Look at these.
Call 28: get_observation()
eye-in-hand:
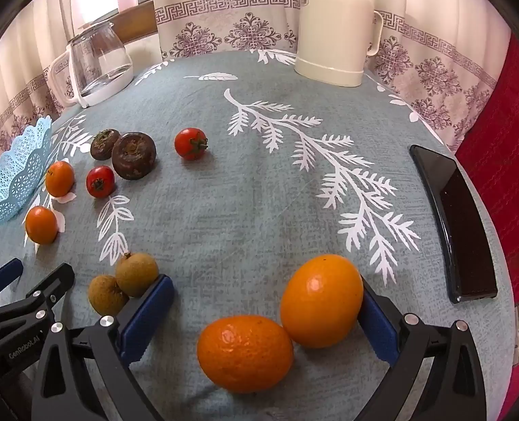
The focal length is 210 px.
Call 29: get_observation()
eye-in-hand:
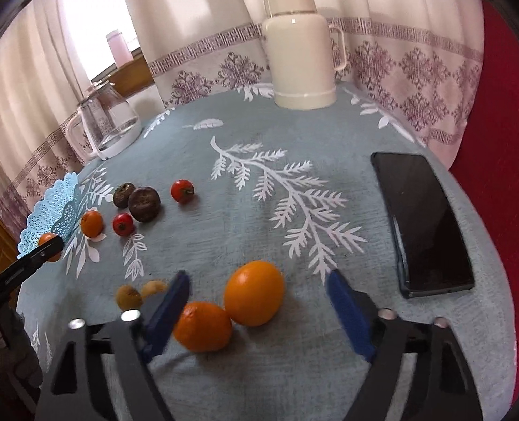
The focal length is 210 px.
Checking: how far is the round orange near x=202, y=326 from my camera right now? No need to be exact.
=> 108 mm
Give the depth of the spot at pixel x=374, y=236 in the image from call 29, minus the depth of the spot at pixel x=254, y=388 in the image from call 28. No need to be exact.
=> 95 mm
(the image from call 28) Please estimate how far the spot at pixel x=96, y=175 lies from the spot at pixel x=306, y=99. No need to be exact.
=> 242 mm
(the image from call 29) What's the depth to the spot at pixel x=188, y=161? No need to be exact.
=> 292 mm
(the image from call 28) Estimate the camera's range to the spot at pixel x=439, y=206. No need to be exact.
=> 131 mm
